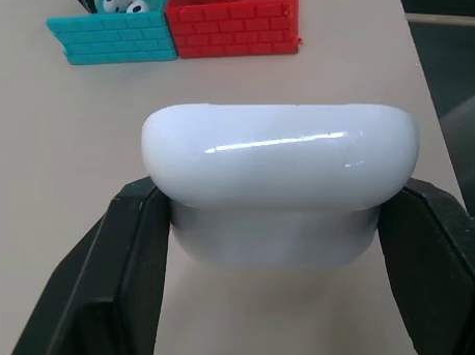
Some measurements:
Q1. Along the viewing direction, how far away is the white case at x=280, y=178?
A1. Approximately 0.07 meters

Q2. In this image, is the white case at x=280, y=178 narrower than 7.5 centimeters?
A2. Yep

